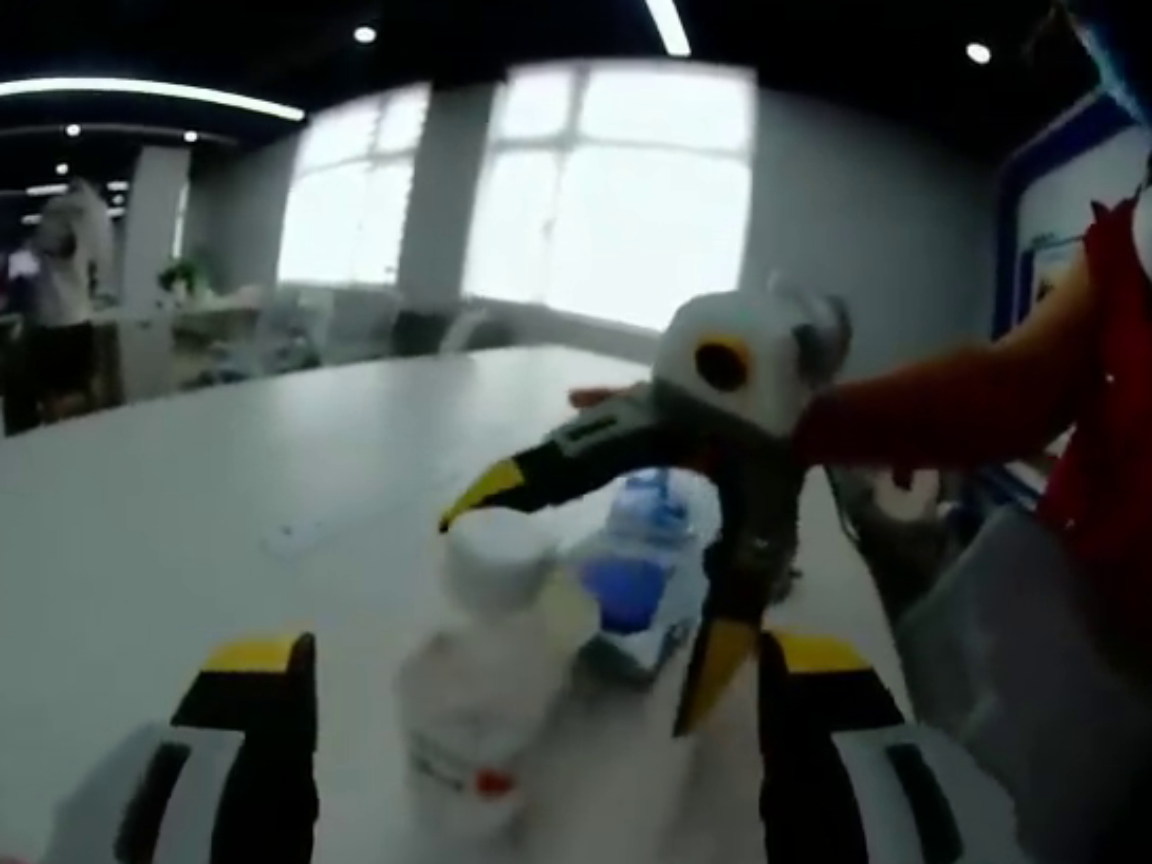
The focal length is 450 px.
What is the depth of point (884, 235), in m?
1.653
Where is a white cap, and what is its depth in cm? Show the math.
Pixel: (499, 550)
Endpoints: (447, 561), (552, 561)
Size in pixels = 552 − 447 = 105 px
Physical size ≈ 2.9 cm
Distance from the camera = focal length × physical size / size in pixels = 450 × 2.9 / 105 = 12.4 cm
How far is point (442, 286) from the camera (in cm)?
301.1
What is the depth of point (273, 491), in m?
0.447
